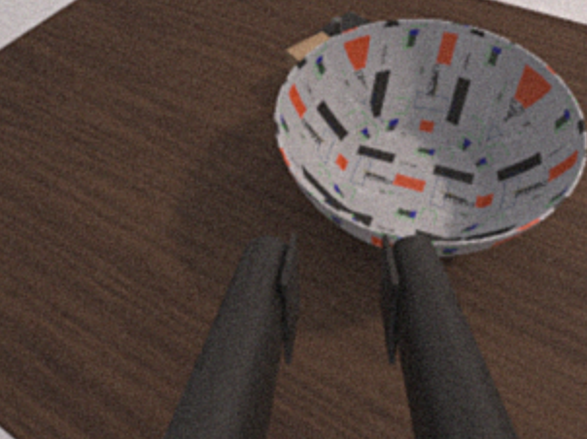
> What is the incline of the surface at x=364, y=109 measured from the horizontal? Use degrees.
55
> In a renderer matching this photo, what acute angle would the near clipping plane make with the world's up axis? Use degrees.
58
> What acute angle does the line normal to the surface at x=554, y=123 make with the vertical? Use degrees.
71
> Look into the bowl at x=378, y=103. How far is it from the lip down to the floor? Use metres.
0.075
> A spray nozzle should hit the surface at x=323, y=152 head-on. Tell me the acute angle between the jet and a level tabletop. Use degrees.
35
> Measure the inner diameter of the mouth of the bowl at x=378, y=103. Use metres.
0.183
